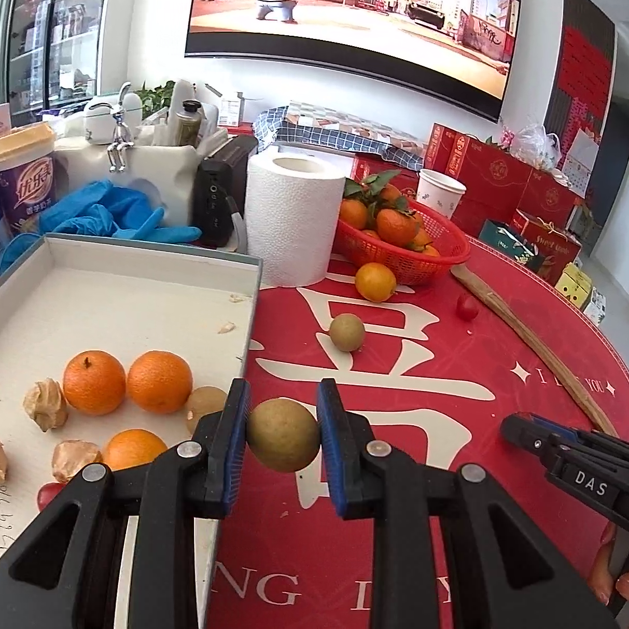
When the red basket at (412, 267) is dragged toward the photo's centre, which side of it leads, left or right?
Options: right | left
left

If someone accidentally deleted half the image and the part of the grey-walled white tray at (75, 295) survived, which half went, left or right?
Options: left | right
right

